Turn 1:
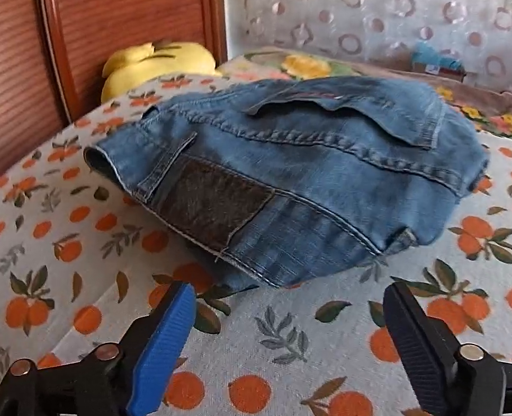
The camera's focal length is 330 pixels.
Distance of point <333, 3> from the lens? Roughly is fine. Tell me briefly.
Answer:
Maybe 165 centimetres.
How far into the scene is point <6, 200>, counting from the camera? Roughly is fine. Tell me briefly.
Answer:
I'd estimate 26 centimetres.
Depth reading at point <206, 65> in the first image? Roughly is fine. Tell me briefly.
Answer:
84 centimetres, roughly.
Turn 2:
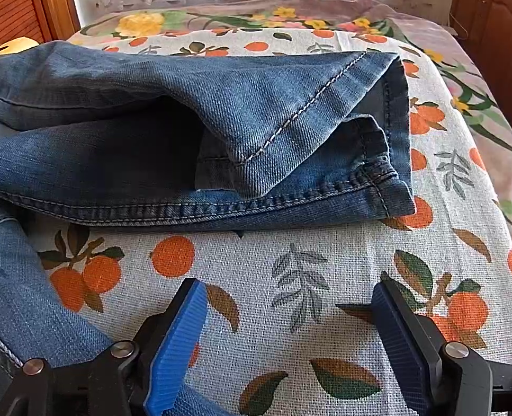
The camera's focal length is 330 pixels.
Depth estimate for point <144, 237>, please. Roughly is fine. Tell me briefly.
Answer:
The camera is 15 centimetres from point <144, 237>.
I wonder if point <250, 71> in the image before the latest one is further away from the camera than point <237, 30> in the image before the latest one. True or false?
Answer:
False.
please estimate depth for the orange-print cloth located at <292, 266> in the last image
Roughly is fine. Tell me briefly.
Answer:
Looks like 13 centimetres.
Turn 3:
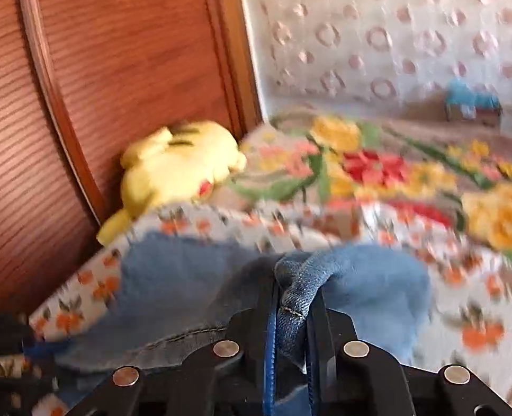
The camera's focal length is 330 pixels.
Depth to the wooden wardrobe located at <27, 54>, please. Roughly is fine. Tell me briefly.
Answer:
Close to 63 centimetres.
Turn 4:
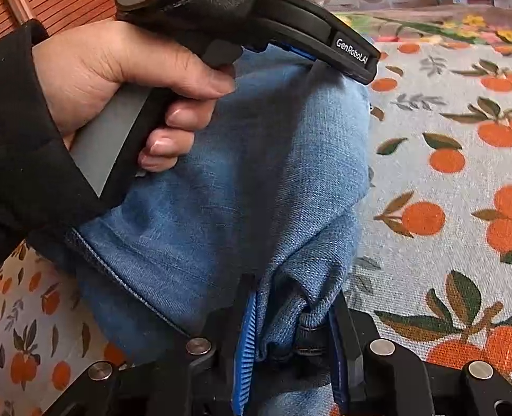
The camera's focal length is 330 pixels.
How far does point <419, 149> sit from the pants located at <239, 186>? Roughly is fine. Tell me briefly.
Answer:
Best guess: 12 centimetres.
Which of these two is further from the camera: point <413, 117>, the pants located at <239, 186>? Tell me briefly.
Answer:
Looks like point <413, 117>.
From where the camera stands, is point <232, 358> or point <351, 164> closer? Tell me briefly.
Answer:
Point <232, 358>, by the look of it.
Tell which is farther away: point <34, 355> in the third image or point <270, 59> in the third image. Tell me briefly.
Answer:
It's point <270, 59> in the third image.
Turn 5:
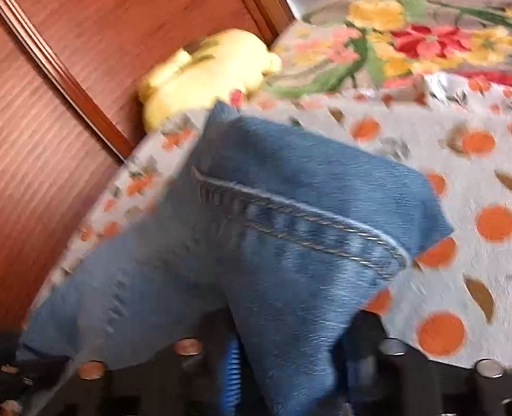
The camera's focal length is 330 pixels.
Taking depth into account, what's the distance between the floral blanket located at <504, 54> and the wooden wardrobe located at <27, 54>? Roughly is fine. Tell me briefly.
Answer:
Close to 109 centimetres.
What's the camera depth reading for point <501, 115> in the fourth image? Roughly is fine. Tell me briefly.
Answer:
Depth: 18 centimetres.
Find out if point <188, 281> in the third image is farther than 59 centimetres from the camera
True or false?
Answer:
False.
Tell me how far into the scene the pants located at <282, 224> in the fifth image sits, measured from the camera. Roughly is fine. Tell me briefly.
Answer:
Depth: 9 centimetres.
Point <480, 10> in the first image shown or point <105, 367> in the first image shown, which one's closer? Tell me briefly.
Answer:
Pretty sure it's point <105, 367> in the first image shown.
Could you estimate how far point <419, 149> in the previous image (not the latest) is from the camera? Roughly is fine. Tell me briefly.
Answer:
20 centimetres, roughly.
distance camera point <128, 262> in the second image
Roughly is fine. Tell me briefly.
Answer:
It's roughly 14 centimetres from the lens.
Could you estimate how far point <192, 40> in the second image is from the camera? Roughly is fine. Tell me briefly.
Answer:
29 centimetres or so.
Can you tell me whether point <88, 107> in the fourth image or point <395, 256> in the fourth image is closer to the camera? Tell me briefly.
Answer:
Point <88, 107> in the fourth image sits closer.
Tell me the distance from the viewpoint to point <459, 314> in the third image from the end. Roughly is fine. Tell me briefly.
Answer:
That's 28 centimetres.
